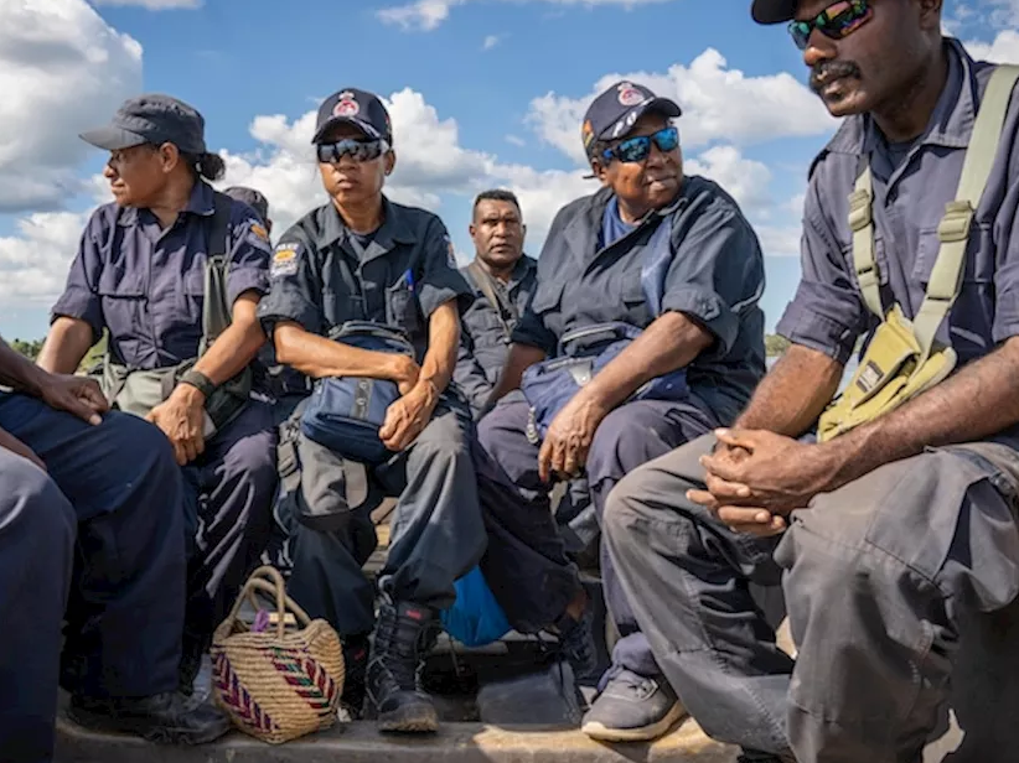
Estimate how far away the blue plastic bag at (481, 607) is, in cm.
357.8
